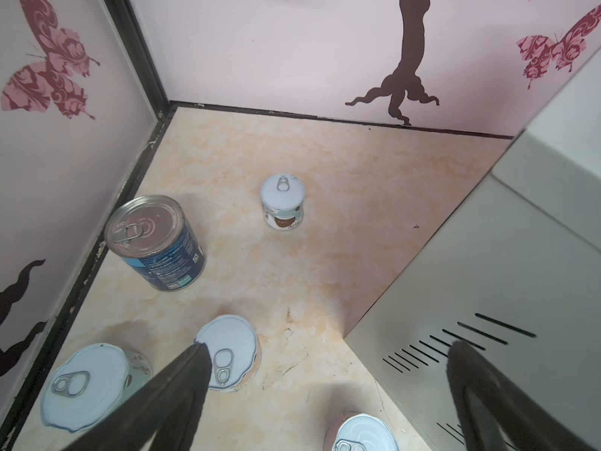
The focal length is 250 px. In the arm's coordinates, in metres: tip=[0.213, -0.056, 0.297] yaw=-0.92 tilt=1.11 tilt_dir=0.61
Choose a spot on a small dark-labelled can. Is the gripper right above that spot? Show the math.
Small dark-labelled can: at (148, 230)
Going straight down, the gripper lands at: (301, 400)
Gap right in the image ≈ -0.199 m
Gap up in the image ≈ 0.156 m
Image right, in the arm's axes = (cos(yaw), sin(yaw)) = (cos(-0.92), sin(-0.92)) = (0.606, -0.796)
Image up, in the arm's axes = (-sin(yaw), cos(yaw)) = (0.796, 0.606)
Move = gap right × image right + gap up × image up = -0.199 × (0.606, -0.796) + 0.156 × (0.796, 0.606) = (0.004, 0.253) m
New position = tip + move = (0.213, -0.056) + (0.004, 0.253) = (0.217, 0.197) m
Distance to move = √(0.004² + 0.253²) = 0.253 m
Lined up (within 0.02 m)? 0.253 ≥ 0.02, so no
